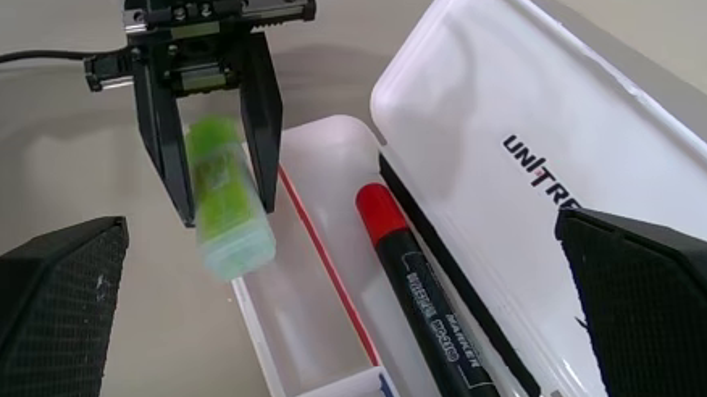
[request] Distance of the red marker at (468, 391) relative to the lime-green highlighter at (234, 234), in meters?
[reply] 0.098
[request] How wide is the lime-green highlighter where the fingers would close on it, in meters?
[reply] 0.023
